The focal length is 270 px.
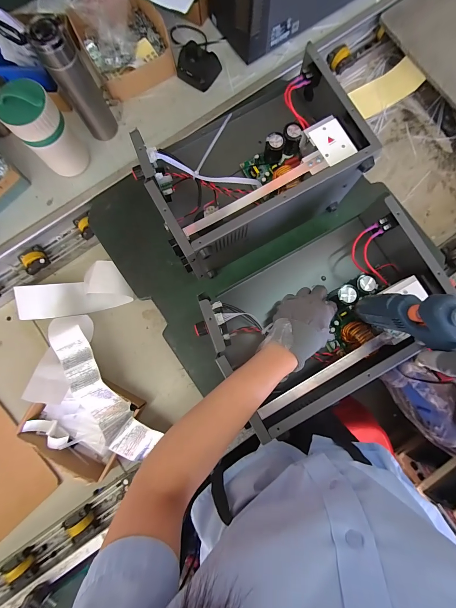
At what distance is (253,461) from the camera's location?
18.33 inches

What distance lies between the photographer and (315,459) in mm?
328

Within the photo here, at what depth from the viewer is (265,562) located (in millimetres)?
185

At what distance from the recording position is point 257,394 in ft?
1.11

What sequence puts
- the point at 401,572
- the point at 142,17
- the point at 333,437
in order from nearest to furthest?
the point at 401,572 → the point at 333,437 → the point at 142,17

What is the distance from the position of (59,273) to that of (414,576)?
808mm

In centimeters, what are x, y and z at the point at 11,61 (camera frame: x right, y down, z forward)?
(-45.8, -51.2, 56.0)

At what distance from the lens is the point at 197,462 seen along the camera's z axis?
0.29 metres

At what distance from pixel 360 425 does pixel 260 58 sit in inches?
40.63

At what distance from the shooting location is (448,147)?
0.70m

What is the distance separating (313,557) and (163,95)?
0.85m

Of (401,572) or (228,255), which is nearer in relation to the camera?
(401,572)

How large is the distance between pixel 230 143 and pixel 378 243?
1.127ft

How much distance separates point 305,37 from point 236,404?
0.88 meters

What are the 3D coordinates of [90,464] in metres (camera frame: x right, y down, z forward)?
(-0.315, 0.368, 0.608)

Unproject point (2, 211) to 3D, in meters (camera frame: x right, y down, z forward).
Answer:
(-0.506, -0.208, 0.596)

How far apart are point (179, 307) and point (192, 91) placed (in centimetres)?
52.3

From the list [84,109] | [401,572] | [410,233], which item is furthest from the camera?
[84,109]

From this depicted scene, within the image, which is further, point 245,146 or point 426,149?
point 426,149

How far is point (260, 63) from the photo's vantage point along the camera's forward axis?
65.2 centimetres

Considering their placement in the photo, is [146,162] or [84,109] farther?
[84,109]

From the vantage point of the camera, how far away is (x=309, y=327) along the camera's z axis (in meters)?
0.36

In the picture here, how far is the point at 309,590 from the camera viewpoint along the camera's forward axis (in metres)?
0.18
